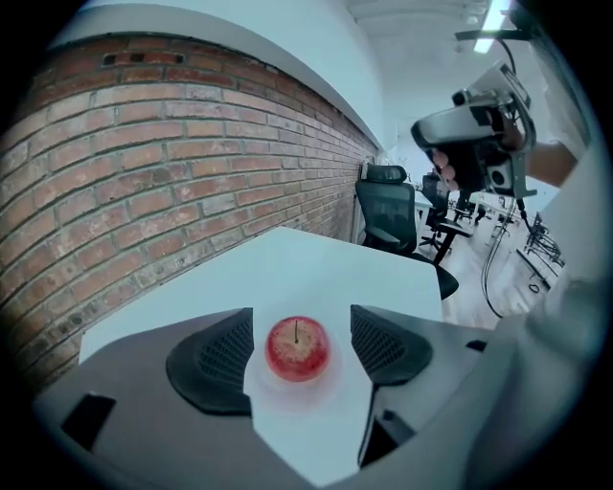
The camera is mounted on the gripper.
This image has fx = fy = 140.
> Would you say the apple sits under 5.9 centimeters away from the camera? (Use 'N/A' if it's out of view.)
No
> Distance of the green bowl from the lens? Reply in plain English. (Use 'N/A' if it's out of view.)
N/A
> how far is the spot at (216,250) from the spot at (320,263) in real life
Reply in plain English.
The segment joining the spot at (320,263) and the spot at (216,250) has a length of 32.6 centimeters.
